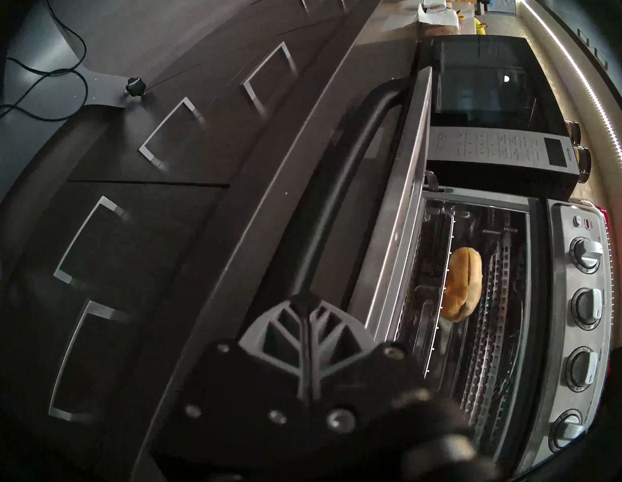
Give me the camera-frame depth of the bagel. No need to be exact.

0.30 metres.

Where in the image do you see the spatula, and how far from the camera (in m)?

Not visible.

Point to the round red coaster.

Not in frame.

